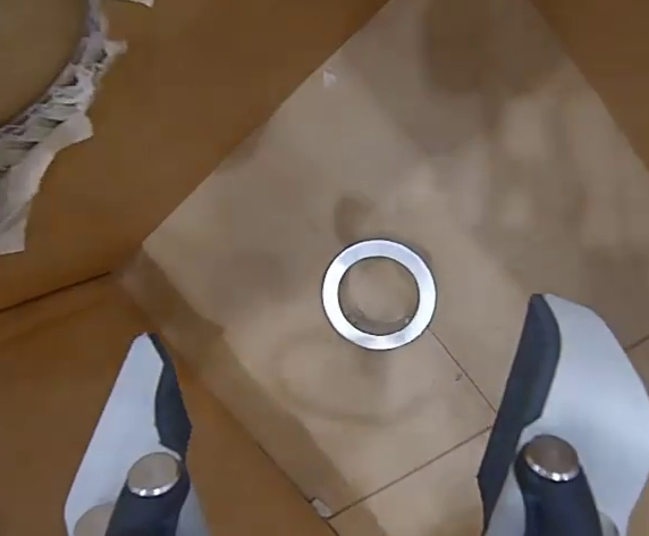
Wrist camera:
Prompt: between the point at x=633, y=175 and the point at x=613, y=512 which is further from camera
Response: the point at x=633, y=175

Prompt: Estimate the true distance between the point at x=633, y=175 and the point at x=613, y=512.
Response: 18.3 cm

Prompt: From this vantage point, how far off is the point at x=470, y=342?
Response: 25.5 cm

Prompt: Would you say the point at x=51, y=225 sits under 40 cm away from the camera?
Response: yes

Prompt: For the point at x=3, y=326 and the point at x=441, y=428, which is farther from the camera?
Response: the point at x=441, y=428

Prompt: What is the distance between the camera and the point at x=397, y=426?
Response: 27.3 cm

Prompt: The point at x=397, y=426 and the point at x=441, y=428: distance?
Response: 2.2 cm

